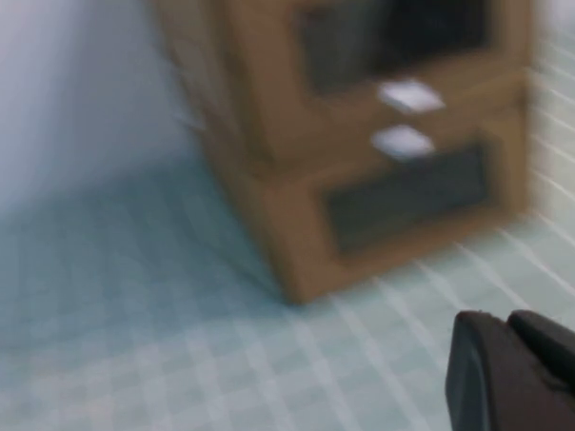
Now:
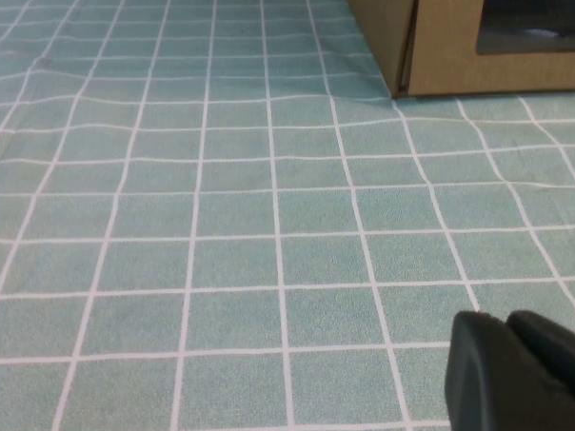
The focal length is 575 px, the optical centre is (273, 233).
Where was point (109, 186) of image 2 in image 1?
out of view
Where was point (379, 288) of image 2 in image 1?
out of view
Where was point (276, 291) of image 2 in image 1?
out of view
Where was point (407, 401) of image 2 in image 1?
out of view
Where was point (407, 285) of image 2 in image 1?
out of view
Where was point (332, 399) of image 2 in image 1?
out of view
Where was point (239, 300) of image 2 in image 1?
out of view
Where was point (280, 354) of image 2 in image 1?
out of view
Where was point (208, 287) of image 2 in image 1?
out of view
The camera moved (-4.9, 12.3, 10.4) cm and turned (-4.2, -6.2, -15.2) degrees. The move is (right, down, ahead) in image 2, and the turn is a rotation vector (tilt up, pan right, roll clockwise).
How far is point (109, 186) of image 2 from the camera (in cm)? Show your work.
Match in image 1: out of view, so can't triangulate
Depth by eye ≈ 32.4 cm
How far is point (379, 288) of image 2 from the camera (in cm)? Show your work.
Match in image 1: out of view, so can't triangulate
Depth by eye ≈ 26.8 cm
